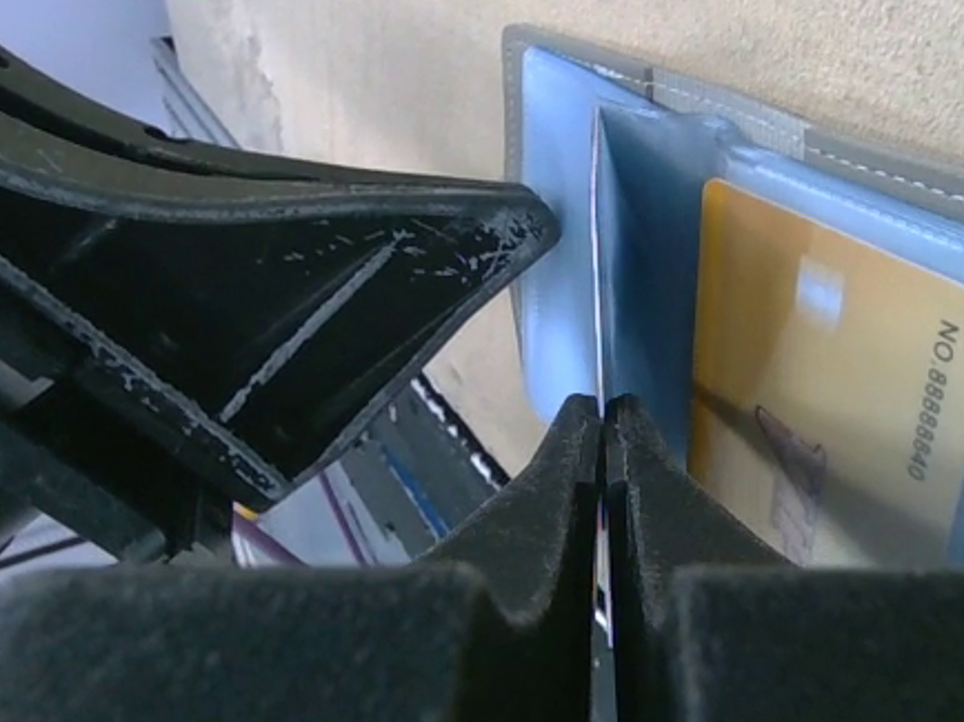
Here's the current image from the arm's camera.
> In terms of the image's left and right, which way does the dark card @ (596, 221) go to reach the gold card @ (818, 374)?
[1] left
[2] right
2
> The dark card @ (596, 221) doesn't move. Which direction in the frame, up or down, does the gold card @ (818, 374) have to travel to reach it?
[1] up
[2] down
1
